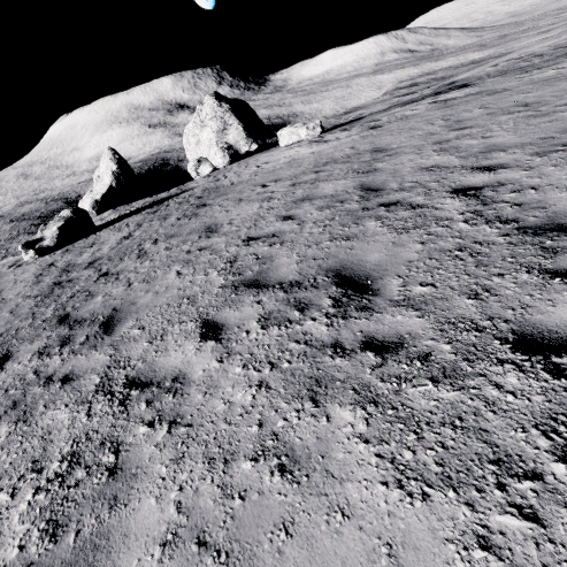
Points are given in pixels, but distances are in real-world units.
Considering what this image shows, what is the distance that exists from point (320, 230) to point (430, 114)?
1019cm

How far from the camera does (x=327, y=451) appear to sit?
8.72 feet

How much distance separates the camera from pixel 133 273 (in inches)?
337

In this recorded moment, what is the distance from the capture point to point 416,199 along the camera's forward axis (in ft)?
21.6

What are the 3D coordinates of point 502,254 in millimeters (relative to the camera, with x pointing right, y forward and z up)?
(2536, 4137, 330)

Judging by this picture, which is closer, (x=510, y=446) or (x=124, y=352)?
(x=510, y=446)

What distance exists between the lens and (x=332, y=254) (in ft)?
18.7

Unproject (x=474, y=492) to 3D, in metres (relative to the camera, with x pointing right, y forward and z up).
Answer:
(1.13, 2.06, -1.24)

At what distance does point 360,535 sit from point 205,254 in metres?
6.57

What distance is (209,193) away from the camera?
15.8 metres

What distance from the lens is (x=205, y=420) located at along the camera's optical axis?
3.39m

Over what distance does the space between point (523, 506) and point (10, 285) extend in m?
14.7

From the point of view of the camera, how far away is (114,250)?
460 inches

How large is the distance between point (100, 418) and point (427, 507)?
3.37 m

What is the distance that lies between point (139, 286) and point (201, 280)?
164cm

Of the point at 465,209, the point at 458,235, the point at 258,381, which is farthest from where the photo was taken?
the point at 465,209

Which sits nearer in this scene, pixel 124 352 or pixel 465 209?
pixel 124 352

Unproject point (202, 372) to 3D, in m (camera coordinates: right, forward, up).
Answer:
(-0.88, 4.08, -0.98)

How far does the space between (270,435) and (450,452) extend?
1372 mm

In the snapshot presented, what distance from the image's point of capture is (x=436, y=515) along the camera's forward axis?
79.9 inches

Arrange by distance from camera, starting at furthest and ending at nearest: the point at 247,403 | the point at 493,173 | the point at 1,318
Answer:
the point at 1,318 → the point at 493,173 → the point at 247,403

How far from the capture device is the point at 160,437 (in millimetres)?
3384

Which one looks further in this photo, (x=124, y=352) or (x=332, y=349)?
(x=124, y=352)
